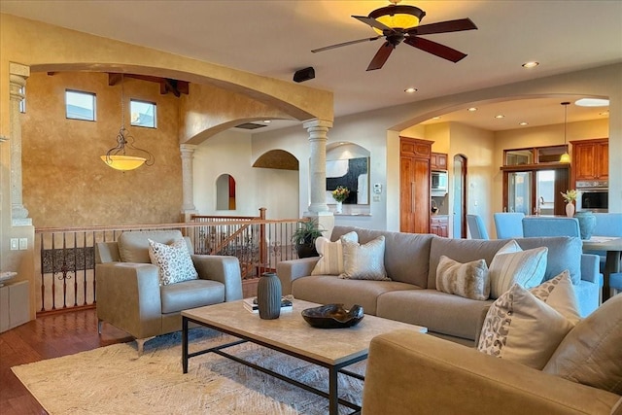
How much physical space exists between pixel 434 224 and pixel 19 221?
7.47m

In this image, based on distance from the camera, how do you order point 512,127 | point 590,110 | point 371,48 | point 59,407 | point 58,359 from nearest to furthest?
point 59,407, point 58,359, point 371,48, point 590,110, point 512,127

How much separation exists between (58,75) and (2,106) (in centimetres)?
523

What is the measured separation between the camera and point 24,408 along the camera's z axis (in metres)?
2.46

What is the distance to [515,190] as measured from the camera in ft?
33.6

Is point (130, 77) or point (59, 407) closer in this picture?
point (59, 407)

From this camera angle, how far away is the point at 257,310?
9.45 ft

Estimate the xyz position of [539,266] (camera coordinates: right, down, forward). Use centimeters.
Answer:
(152, 39, 283)

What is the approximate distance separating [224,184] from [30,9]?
7.47 metres

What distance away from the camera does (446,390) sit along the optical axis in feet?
4.23

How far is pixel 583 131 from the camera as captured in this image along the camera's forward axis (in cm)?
901

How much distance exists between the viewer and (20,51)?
400 centimetres

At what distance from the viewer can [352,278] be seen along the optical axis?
3900 mm

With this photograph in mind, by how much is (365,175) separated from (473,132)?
131 inches

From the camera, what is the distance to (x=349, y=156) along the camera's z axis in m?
8.86

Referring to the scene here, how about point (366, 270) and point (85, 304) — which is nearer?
point (366, 270)

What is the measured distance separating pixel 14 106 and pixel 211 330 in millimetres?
2843

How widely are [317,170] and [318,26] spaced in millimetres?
2921

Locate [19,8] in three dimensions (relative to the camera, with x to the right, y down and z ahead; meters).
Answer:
(-2.58, -1.77, 3.78)

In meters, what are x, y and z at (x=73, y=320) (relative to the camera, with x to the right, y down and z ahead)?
(-2.45, 1.16, 4.39)

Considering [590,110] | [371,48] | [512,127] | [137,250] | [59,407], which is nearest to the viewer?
[59,407]

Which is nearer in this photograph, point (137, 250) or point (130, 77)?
point (137, 250)

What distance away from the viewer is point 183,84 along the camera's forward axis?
941 cm
